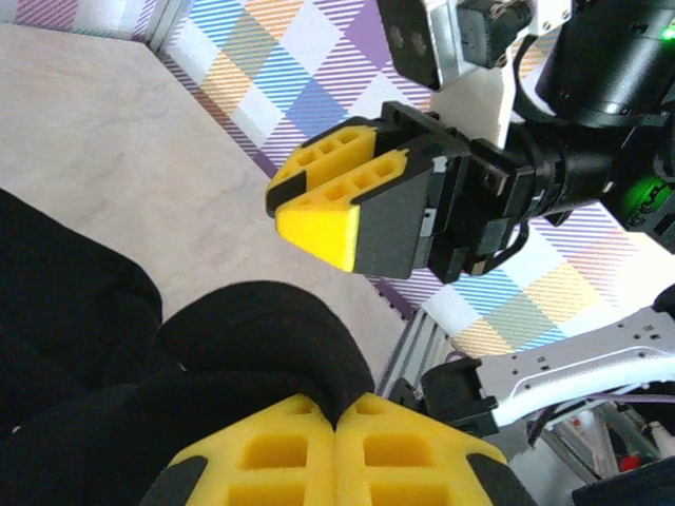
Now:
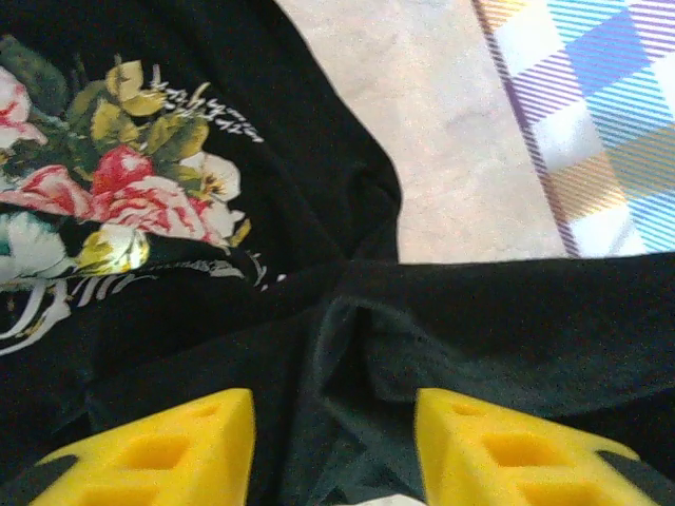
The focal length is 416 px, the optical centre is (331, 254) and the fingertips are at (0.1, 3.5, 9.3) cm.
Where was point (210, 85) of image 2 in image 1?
out of view
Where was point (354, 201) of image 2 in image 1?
[107, 313]
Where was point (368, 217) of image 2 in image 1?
[123, 327]
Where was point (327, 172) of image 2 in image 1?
[67, 296]
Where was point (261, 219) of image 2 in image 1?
out of view
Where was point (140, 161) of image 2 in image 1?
out of view
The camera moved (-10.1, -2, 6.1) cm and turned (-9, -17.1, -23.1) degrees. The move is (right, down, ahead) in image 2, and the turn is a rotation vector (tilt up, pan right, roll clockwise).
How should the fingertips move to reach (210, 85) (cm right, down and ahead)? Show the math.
In image 1: out of view, so can't triangulate
Depth: about 28.0 cm
Right of the camera = (x - centre x) * depth / focal length = (210 - 331) * 28.0 / 416 = -8.1 cm
Down from the camera = (y - centre y) * depth / focal length = (85 - 254) * 28.0 / 416 = -11.4 cm
From the fingertips = (right, down, depth) - fingertips = (-8.1, -11.4, 28.0) - (0.1, 3.5, 9.3) = (-8.2, -14.9, 18.7) cm
Between the fingers? no
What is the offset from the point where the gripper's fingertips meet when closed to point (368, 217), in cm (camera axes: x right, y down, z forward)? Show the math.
In image 1: (123, 327)
Lens distortion: small
Corrected for the turn = (123, 327) rotated by (9, 17.1, 23.1) degrees = (261, 203)
Parallax in x = 261 - 368 = -107 px
Pixels from centre = 261 - 331 = -70 px
Depth = (focal length * move right - pixels from centre * move ahead) / parallax = (416 * (-10.1) - (-70) * 6.1) / (-107) = (-4201.6 - (-427)) / (-107) = -3774.6 / (-107) = 35.3 cm
Right of the camera = (x - centre x) * depth / focal length = (368 - 331) * 35.3 / 416 = 3.1 cm
Down from the camera = (y - centre y) * depth / focal length = (217 - 254) * 35.3 / 416 = -3.1 cm
From the fingertips = (right, down, depth) - fingertips = (3.1, -3.1, 35.3) - (0.1, 3.5, 9.3) = (3.0, -6.6, 26.0) cm
Between the fingers? no
